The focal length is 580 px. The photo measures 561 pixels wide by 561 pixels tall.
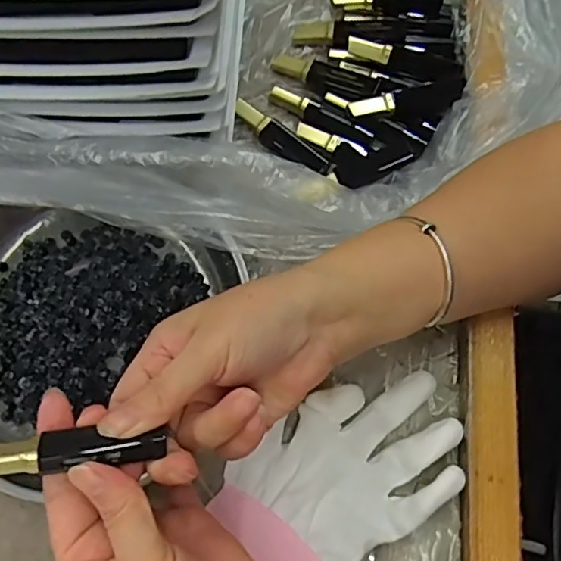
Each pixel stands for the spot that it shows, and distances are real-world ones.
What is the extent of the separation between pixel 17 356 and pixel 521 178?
0.326 m

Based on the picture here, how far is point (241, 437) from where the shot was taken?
0.262 meters

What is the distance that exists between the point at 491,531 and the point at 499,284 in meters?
0.138

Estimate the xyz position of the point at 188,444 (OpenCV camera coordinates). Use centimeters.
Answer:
(-4.3, 7.6, 27.3)

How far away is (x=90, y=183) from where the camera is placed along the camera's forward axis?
0.354 meters

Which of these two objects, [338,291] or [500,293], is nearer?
[338,291]

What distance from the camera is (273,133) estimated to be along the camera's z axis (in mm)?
415

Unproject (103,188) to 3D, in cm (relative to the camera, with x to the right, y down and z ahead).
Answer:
(-11.0, -5.7, 35.6)

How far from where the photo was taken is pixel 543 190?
31.6 centimetres

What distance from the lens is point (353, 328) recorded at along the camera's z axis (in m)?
0.289

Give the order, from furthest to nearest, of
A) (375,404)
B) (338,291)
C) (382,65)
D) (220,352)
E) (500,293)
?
(382,65) → (375,404) → (500,293) → (338,291) → (220,352)

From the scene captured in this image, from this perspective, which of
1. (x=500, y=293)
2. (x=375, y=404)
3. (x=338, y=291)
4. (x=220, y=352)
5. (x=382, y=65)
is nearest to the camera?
(x=220, y=352)

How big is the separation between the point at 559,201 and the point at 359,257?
116mm

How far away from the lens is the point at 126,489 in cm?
24.4

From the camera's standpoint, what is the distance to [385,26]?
42.2cm

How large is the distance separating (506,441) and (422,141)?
20.5 cm

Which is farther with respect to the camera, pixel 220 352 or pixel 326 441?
pixel 326 441

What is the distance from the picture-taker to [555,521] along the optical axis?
1.259 feet

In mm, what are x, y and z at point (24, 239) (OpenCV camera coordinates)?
(-177, -28, 398)

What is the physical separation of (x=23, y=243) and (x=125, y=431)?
206mm

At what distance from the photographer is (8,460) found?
243 mm

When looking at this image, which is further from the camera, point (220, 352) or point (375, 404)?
point (375, 404)

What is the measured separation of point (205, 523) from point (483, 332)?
0.653 ft
